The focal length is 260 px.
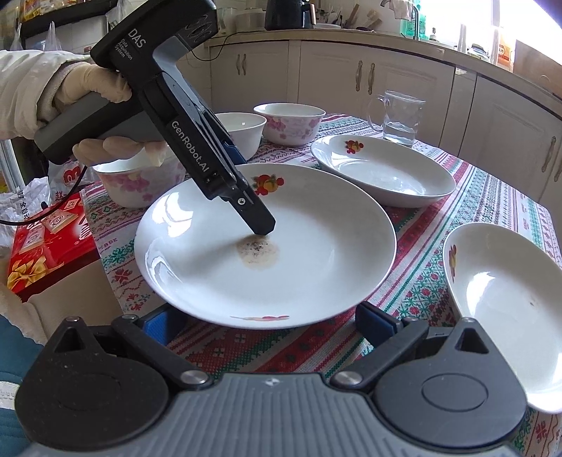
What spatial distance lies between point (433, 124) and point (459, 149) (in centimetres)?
13.7

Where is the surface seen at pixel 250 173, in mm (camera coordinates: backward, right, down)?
(-244, -20, -65)

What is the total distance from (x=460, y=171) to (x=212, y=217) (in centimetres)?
42.2

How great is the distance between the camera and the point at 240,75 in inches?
54.57

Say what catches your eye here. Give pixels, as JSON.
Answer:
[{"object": "plate", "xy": [263, 197]}, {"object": "red box", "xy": [46, 246]}]

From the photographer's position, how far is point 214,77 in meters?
1.564

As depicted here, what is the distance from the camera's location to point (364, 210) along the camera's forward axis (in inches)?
7.68

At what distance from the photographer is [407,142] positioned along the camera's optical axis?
0.407 m

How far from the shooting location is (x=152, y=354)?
0.065 meters

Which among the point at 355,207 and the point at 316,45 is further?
the point at 316,45

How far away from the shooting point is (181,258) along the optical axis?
0.173 m

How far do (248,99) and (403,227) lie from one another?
4.996ft

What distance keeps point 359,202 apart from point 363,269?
0.249 feet

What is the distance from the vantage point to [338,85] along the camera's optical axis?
99.8cm

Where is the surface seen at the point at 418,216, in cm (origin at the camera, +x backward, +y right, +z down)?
(-23.9, 15.1, -2.5)

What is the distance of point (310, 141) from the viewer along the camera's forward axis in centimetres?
37.4

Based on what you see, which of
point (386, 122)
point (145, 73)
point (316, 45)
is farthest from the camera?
point (316, 45)

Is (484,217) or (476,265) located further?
(484,217)
